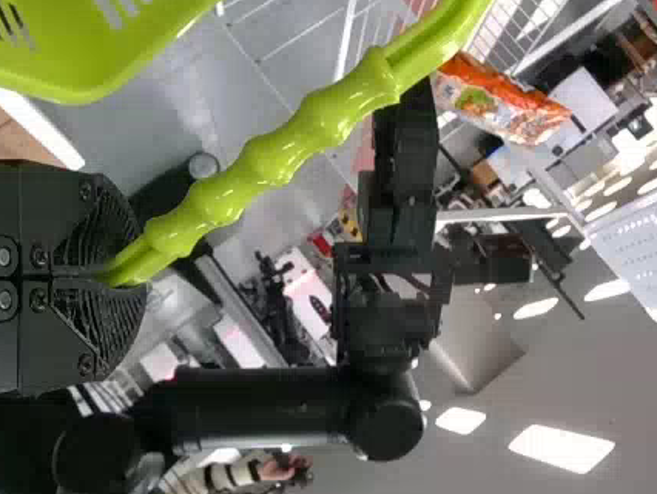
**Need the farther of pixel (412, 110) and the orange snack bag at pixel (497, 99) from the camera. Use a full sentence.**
Of the pair pixel (412, 110) and the orange snack bag at pixel (497, 99), the one farther out is the orange snack bag at pixel (497, 99).

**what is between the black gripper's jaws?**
the green handle

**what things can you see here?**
a black gripper, a bright green handle, part of a green basket, a black robot arm, a shiny orange packet, and ceiling lights.

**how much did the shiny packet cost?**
can't tell from the photo

